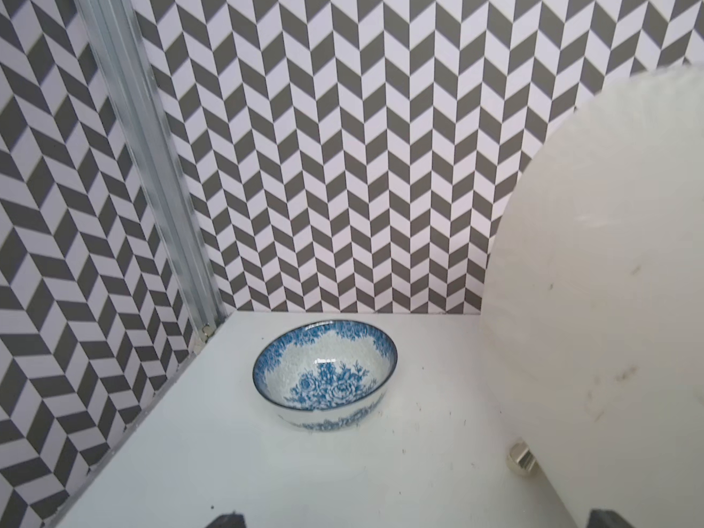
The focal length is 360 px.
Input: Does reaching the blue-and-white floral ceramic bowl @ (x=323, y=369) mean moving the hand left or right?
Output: Left.
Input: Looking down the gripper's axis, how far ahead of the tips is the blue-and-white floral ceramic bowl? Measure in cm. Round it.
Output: Estimated 23 cm.
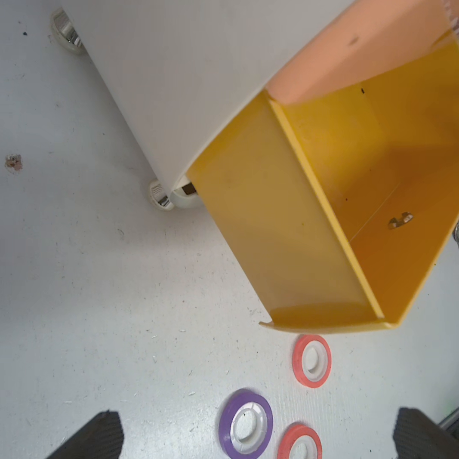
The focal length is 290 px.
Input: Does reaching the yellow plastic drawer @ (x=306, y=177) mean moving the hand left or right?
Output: Right.
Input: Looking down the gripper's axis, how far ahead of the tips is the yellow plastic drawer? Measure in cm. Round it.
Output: Estimated 4 cm.
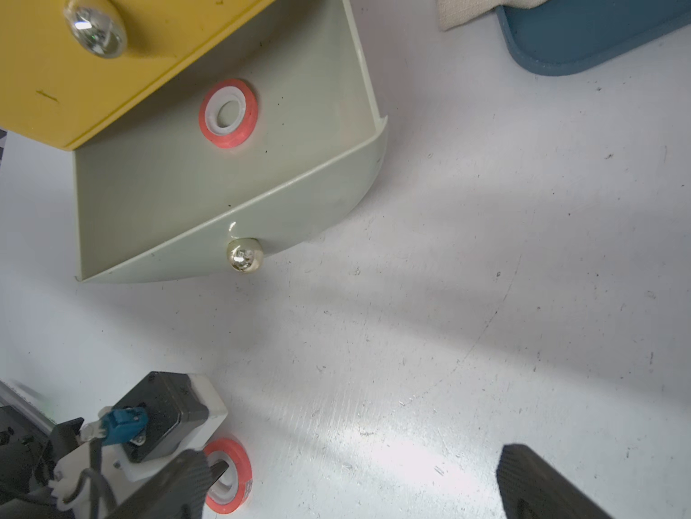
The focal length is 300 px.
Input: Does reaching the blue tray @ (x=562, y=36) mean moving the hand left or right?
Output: Right.
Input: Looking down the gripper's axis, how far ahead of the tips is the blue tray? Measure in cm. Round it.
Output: Estimated 17 cm.
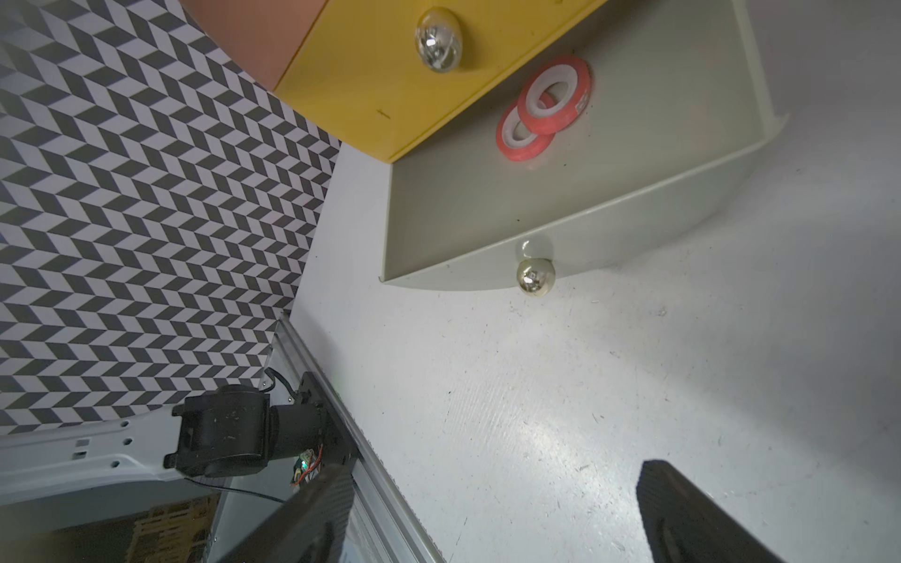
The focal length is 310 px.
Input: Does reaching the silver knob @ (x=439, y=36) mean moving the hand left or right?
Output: Left.
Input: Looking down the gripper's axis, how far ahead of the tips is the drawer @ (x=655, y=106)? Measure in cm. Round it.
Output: Estimated 14 cm.
